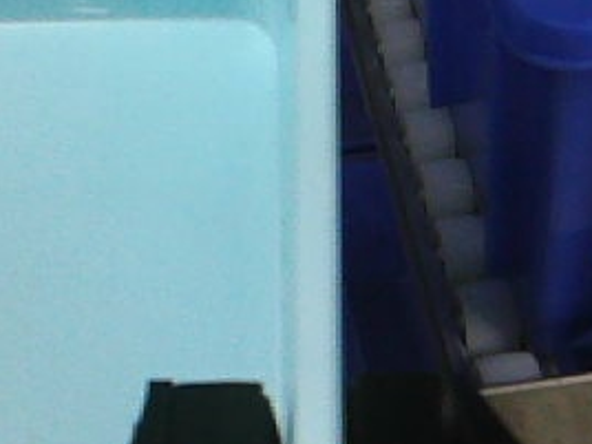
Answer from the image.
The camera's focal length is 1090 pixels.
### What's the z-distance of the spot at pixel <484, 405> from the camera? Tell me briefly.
Along the camera's viewing axis, the spot at pixel <484, 405> is 113mm out.

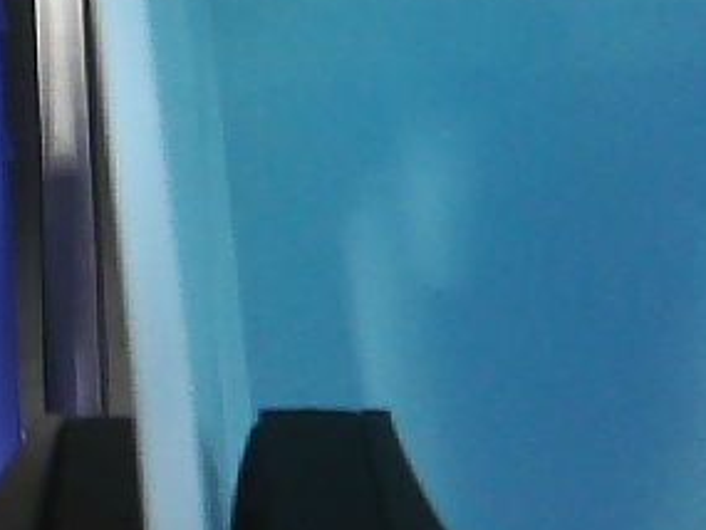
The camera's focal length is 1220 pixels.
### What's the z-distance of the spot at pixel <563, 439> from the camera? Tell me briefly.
Along the camera's viewing axis, the spot at pixel <563, 439> is 202mm out.

